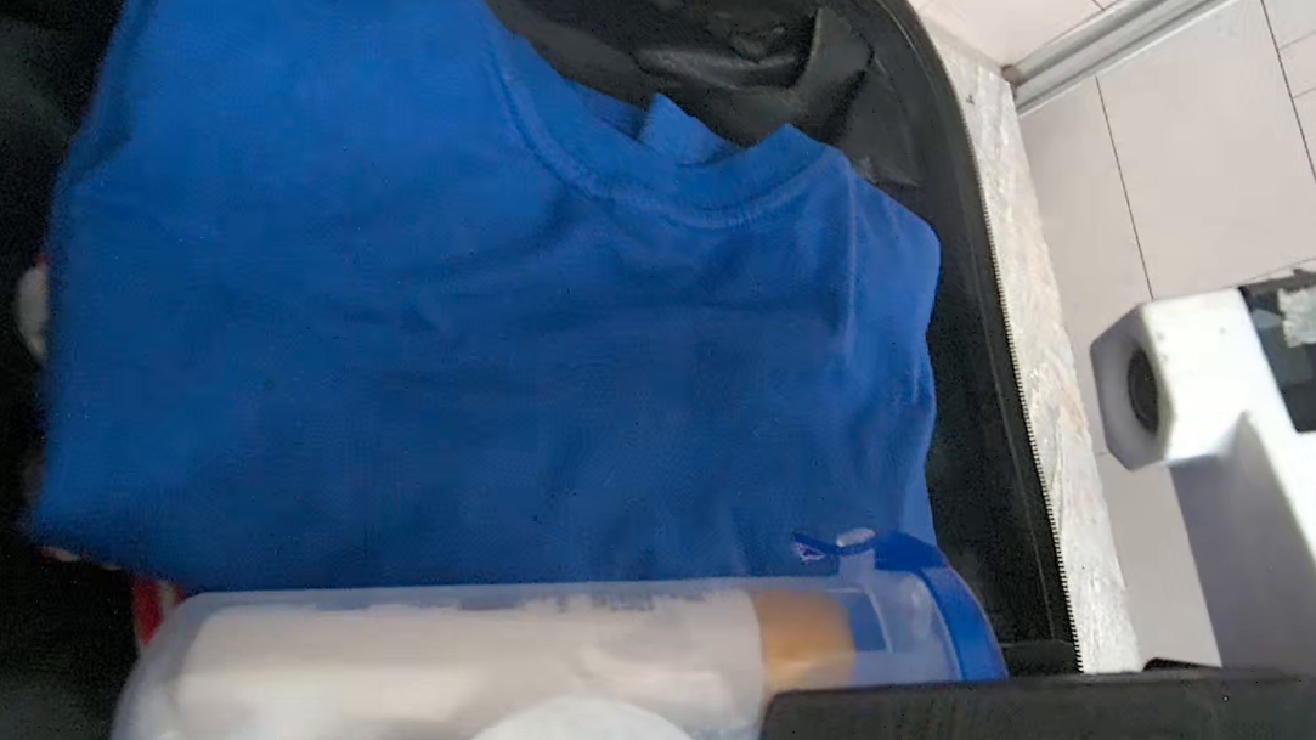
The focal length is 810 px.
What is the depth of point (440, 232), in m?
0.220
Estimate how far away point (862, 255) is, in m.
0.303
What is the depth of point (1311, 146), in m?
0.606
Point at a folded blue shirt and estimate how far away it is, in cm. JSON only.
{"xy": [450, 288], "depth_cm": 21.9}
